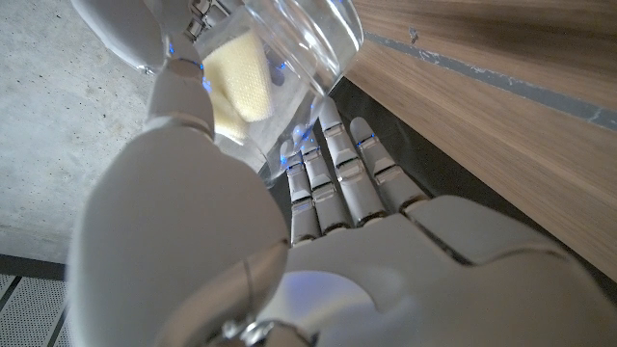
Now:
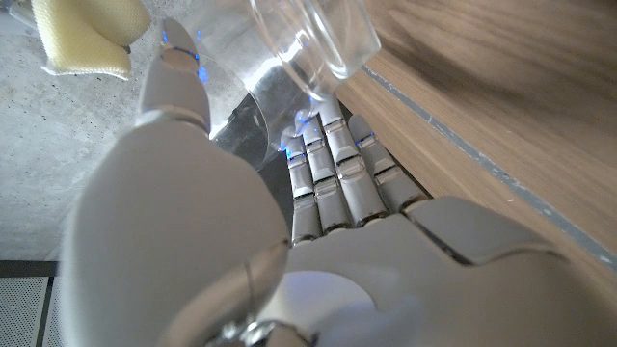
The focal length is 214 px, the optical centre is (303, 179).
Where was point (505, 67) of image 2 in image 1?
out of view
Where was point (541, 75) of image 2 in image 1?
out of view
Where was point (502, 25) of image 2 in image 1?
out of view
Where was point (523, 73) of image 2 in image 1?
out of view
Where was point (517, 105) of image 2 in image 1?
out of view
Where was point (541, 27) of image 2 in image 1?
out of view
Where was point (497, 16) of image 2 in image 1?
out of view
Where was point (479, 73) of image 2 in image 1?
out of view
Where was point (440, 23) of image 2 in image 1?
out of view
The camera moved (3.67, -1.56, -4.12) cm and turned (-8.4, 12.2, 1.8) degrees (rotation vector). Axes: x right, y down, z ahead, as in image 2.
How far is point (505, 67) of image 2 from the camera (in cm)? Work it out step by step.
Same point in image 1: out of view, so can't triangulate
Depth by eye ≈ 11.8 cm
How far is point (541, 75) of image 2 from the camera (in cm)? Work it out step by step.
Same point in image 1: out of view, so can't triangulate
Depth by eye ≈ 10.5 cm
